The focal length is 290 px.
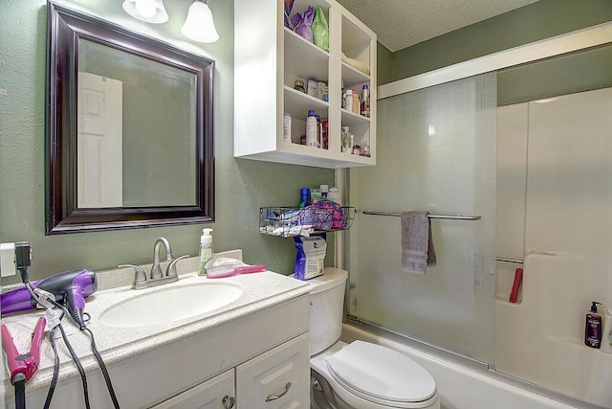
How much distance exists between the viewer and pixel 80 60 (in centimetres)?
89

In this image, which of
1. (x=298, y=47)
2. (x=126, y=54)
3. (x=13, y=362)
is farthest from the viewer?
(x=298, y=47)

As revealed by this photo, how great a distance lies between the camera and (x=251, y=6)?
1192 mm

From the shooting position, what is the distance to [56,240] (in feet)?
2.79

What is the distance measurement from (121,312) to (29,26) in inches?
32.9

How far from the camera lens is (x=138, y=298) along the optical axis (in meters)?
0.89

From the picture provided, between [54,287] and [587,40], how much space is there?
209 cm

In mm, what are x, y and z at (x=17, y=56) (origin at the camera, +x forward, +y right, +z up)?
(792, -777, 400)

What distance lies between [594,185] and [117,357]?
2363 mm

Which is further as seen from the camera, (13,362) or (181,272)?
(181,272)

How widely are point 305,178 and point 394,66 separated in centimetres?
134

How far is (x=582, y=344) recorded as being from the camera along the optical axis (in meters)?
1.68

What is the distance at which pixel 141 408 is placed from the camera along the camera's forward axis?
605 millimetres

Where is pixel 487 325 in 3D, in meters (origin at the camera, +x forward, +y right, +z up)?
(1.53, 0.95, -0.63)

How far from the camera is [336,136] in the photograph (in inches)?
53.8

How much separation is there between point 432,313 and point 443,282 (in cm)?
20

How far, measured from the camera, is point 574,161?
1761mm

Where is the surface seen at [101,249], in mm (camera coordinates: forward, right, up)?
(931, -648, -143)

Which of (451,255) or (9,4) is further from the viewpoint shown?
(451,255)

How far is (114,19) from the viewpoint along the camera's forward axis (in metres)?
0.94

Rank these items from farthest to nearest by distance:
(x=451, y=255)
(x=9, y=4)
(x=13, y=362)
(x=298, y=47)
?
1. (x=451, y=255)
2. (x=298, y=47)
3. (x=9, y=4)
4. (x=13, y=362)

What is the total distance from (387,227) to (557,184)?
1087mm

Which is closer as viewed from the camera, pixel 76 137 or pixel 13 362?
pixel 13 362
